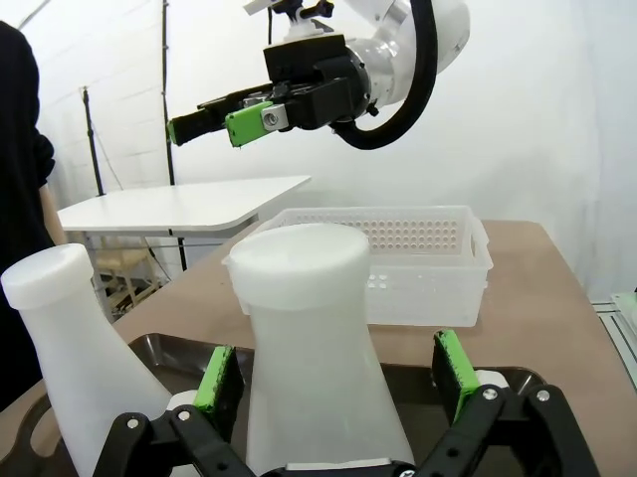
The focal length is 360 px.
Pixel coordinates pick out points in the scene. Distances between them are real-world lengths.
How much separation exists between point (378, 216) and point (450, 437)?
0.466 metres

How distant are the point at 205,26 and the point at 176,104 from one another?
0.464m

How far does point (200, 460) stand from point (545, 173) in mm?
1445

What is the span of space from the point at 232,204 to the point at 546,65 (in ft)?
4.022

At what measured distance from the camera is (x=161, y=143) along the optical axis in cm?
200.4

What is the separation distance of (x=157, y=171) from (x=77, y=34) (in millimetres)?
1432

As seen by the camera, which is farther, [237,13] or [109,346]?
[237,13]

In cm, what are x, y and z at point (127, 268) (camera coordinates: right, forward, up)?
(-133.3, 228.0, -17.6)

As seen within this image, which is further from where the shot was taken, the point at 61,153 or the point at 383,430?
the point at 61,153

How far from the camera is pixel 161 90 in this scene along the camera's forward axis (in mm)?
1780

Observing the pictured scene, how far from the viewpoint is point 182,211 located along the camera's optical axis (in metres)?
1.072

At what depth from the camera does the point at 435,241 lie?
1.718 feet

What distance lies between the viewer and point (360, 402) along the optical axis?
118 mm

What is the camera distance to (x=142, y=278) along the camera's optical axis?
258.7cm

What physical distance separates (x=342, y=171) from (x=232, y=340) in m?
1.176

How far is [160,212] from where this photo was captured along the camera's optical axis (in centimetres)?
110.8

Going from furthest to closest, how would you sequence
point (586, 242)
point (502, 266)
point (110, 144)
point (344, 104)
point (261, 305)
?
1. point (110, 144)
2. point (586, 242)
3. point (502, 266)
4. point (344, 104)
5. point (261, 305)

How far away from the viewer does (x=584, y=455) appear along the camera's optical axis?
0.196ft

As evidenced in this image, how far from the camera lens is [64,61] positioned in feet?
6.900

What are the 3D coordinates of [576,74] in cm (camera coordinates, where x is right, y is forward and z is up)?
(95.7, 98.1, 62.9)

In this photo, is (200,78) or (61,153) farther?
(61,153)

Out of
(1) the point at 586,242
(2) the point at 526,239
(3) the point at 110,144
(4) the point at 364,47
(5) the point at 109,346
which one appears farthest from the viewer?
(3) the point at 110,144

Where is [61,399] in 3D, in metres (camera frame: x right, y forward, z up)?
(-0.137, 0.144, -0.084)
